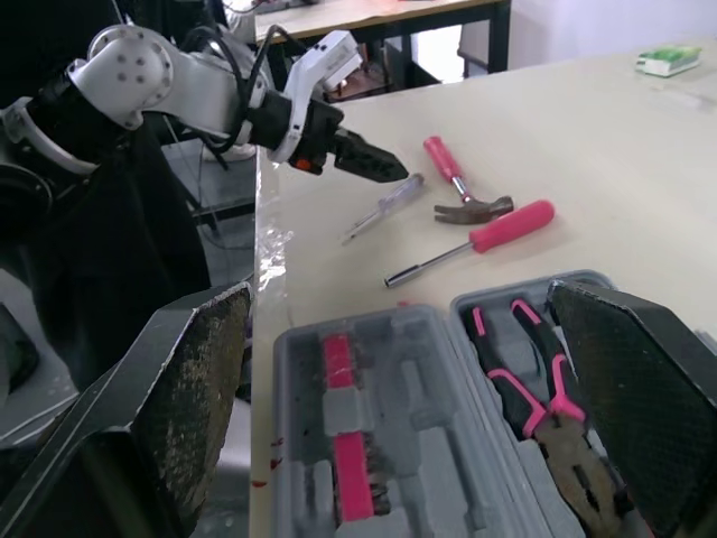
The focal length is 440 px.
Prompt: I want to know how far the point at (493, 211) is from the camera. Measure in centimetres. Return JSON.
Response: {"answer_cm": 41.0}

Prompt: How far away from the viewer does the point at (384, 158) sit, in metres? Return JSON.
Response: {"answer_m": 0.415}

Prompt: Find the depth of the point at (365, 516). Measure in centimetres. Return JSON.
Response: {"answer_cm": 22.1}

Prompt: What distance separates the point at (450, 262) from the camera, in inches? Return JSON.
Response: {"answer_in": 15.1}

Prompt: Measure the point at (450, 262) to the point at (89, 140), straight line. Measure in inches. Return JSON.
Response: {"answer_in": 11.8}

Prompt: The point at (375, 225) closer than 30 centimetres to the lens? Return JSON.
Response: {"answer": false}

